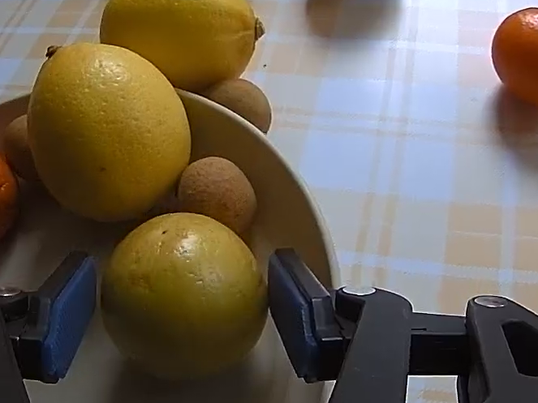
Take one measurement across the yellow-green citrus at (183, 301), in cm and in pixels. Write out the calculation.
Real size ≈ 4.0 cm
Endpoints: (177, 212), (190, 379)
Size in the image = √((190 - 177)² + (379 - 212)²) = 168 px
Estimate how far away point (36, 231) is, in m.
0.23
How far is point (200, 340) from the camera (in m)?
0.13
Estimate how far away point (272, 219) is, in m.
0.19
